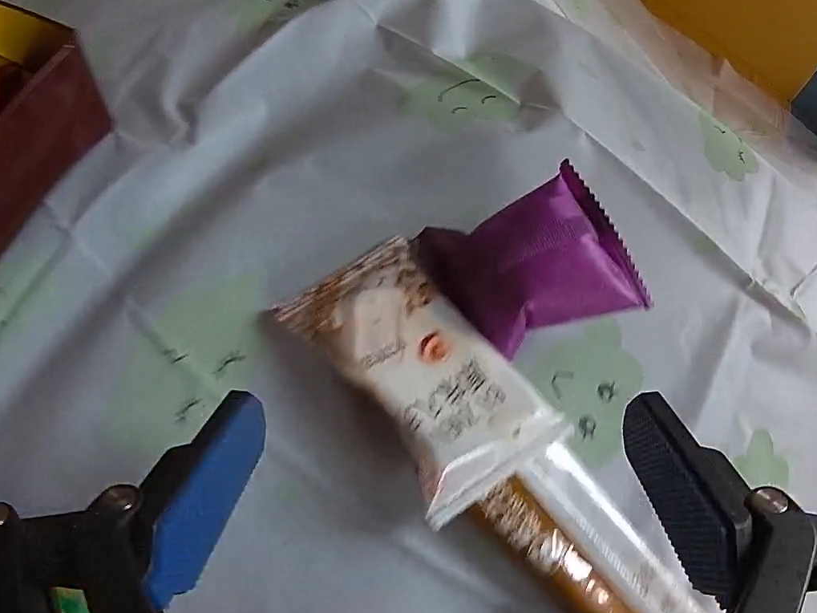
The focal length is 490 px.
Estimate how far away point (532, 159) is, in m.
0.192
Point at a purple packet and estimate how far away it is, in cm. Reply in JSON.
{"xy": [547, 260], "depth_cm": 14.7}
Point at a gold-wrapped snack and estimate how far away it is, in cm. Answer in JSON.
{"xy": [511, 510], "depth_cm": 13.4}
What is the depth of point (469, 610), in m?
0.128
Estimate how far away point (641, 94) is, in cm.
23.5
